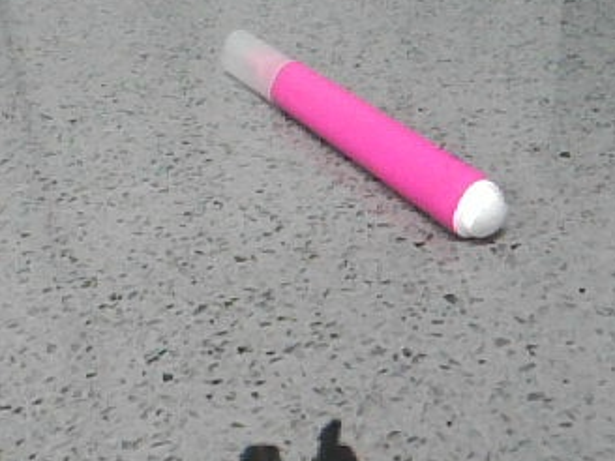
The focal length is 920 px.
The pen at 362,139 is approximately 16 millimeters in width.
